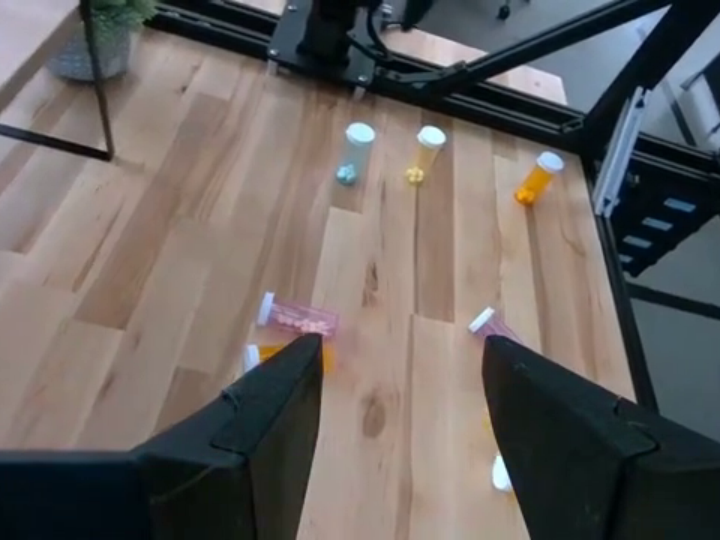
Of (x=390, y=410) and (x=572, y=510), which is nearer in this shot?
(x=572, y=510)

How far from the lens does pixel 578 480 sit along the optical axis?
2.73 inches

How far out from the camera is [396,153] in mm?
553

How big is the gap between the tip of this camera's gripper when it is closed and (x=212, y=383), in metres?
0.286

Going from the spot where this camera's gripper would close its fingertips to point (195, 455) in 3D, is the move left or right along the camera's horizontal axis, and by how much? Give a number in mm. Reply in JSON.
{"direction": "left", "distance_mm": 31}

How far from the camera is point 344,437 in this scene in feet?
1.194

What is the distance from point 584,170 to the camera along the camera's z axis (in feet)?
2.071

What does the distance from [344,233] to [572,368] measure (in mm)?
250

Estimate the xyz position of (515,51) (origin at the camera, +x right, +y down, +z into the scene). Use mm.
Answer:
(176, -247, 547)

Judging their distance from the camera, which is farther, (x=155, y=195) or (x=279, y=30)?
(x=279, y=30)

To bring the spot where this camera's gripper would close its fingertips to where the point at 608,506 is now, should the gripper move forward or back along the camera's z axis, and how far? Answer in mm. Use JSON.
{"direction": "back", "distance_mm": 47}

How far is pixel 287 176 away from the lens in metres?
0.491

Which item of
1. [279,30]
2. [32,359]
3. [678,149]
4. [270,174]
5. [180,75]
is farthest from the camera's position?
[678,149]

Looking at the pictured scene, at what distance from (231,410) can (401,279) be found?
392 mm

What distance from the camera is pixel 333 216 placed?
47.8 cm

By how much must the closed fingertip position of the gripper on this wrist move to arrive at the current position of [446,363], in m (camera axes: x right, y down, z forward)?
(0.063, 0.061, 0.310)

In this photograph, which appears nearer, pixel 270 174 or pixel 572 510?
pixel 572 510

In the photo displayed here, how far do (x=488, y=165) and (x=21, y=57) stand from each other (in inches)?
18.21

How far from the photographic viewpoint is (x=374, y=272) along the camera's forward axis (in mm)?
453

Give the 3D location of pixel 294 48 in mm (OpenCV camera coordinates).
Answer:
(-77, -262, 576)

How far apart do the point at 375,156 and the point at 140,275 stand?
27.8cm

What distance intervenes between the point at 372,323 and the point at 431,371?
64 millimetres

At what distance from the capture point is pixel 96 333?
358mm

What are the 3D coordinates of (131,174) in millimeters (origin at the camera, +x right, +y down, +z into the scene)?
(-209, -87, 445)

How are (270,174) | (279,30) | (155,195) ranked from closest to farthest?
1. (155,195)
2. (270,174)
3. (279,30)

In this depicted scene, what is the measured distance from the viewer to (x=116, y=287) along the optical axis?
38.2cm

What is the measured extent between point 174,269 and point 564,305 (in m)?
0.374
